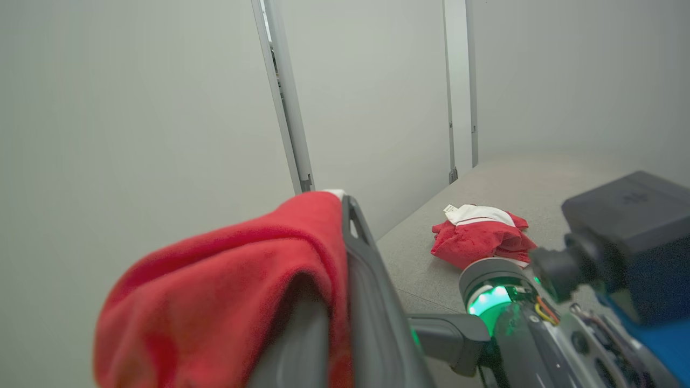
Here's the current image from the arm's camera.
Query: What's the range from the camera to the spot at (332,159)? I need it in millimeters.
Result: 831 mm.
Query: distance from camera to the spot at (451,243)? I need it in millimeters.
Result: 447 mm.
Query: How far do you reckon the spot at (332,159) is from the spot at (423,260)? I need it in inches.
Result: 16.9 in.
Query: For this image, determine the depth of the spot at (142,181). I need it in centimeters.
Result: 47.8 cm.
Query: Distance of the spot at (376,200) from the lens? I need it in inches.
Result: 40.4 in.
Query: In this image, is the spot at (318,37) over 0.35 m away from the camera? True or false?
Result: True.
